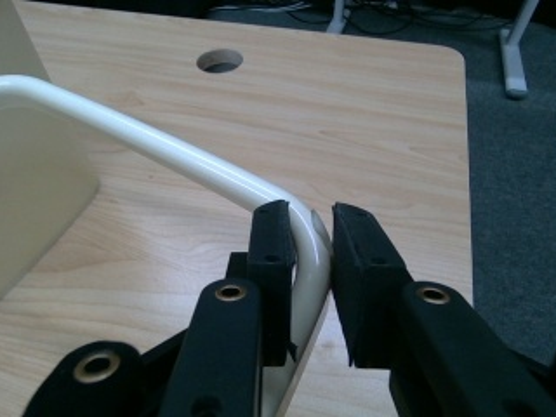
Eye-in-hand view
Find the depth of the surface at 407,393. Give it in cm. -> Approximately 6.8 cm
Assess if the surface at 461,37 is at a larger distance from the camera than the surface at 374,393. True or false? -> True
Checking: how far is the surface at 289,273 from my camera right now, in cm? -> Approximately 7.3 cm
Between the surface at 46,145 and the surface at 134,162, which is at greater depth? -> The surface at 134,162
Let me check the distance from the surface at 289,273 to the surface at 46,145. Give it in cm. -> Approximately 22.4 cm
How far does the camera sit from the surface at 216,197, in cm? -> Approximately 28.5 cm
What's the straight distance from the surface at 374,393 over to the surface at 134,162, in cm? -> Approximately 24.4 cm
